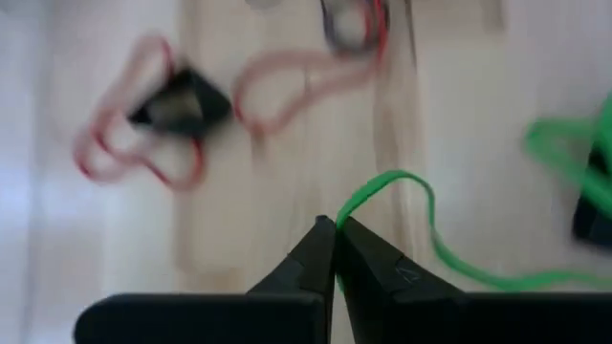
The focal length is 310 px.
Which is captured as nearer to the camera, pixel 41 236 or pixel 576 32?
pixel 576 32

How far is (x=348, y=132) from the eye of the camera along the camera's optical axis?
156 millimetres

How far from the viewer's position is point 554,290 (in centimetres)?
13.0

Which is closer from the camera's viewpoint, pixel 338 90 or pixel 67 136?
pixel 338 90

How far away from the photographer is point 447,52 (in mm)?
153

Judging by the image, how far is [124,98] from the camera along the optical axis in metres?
0.184

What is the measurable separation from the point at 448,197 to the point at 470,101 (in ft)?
0.156

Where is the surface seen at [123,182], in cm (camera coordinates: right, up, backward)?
(-10.6, -0.4, -17.6)

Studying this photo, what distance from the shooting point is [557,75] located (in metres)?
0.142

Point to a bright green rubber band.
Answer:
[393, 176]

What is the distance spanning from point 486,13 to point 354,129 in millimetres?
87

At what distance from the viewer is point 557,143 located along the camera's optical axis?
13.6 cm

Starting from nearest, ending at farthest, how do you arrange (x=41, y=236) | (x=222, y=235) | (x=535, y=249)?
(x=535, y=249), (x=222, y=235), (x=41, y=236)

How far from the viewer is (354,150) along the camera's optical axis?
15.4cm

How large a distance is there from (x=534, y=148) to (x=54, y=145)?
0.264m

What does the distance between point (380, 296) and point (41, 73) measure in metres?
0.249

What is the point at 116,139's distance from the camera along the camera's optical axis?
0.181 m

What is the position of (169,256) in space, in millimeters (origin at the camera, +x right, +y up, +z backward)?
(-74, -44, -165)
